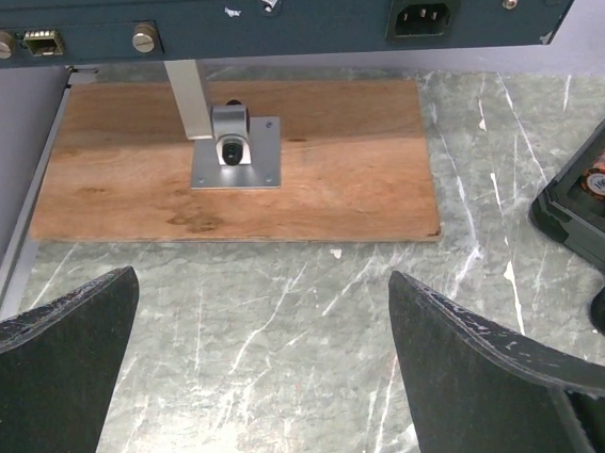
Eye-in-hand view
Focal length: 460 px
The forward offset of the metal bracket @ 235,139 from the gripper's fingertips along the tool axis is 11 inches.
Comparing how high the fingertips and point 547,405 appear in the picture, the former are higher.
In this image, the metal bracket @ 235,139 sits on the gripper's left.
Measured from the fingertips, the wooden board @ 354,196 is 15 inches away.
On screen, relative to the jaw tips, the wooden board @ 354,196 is higher.
